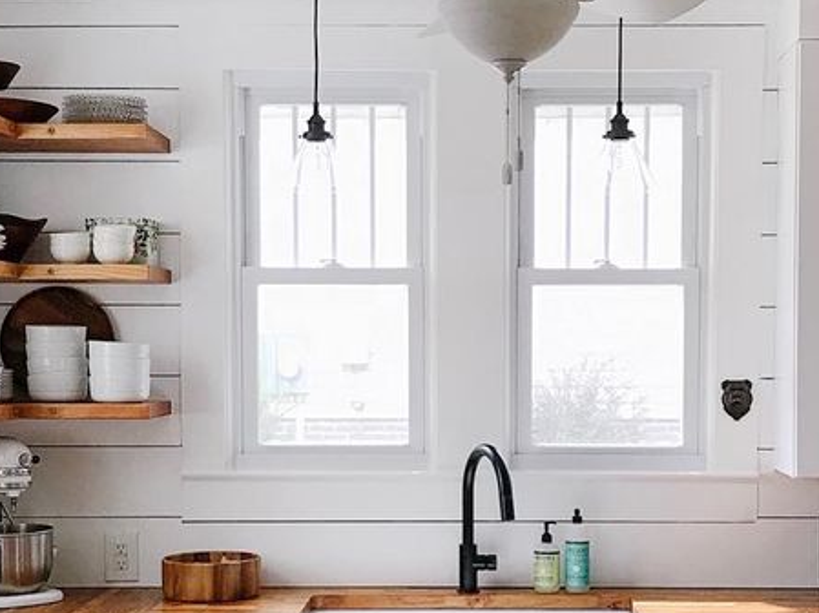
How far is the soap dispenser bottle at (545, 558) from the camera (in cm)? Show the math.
Edge pixels: (546, 522), (548, 593)
Real size ≈ 18.0 cm
Apparent size = √((548 - 546)² + (593 - 522)²) = 71 px
Focal length ≈ 1780 px
Depth = focal length · real size / apparent size = 1780 · 18.0 / 71 = 451.3 cm
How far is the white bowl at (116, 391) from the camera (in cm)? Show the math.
Edge pixels: (89, 391), (150, 391)
Real size ≈ 14.9 cm
Apparent size = 150 - 89 = 61 px
Depth = focal length · real size / apparent size = 1780 · 14.9 / 61 = 434.8 cm
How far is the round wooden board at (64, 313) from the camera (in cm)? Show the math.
Edge pixels: (3, 367), (101, 303)
Real size ≈ 30.0 cm
Apparent size = √((101 - 3)² + (367 - 303)²) = 117 px
Depth = focal length · real size / apparent size = 1780 · 30.0 / 117 = 456.4 cm
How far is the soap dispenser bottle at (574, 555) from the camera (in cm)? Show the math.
Edge pixels: (575, 509), (577, 592)
Real size ≈ 21.2 cm
Apparent size = √((577 - 575)² + (592 - 509)²) = 83 px
Depth = focal length · real size / apparent size = 1780 · 21.2 / 83 = 454.7 cm
